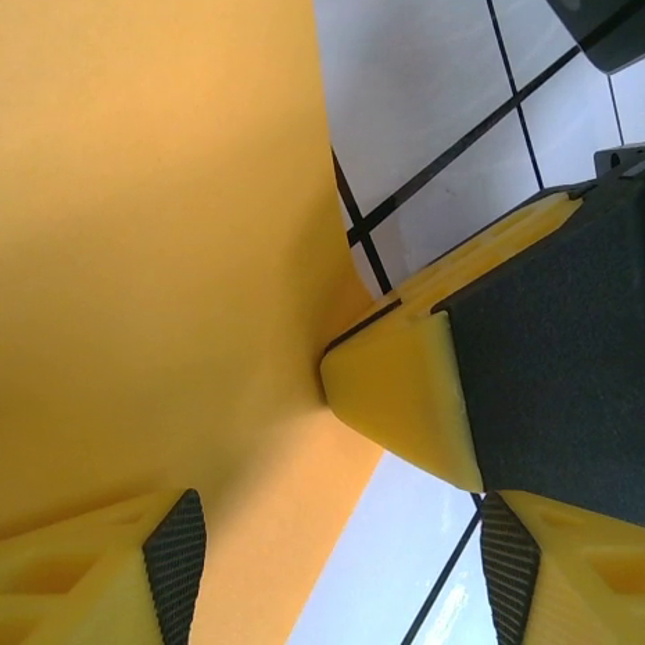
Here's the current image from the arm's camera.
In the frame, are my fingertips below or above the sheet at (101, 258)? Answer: below
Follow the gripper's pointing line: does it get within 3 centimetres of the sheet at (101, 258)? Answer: no
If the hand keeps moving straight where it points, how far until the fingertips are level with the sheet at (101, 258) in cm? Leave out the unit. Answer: 1.6
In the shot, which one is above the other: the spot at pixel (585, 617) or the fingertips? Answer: the fingertips
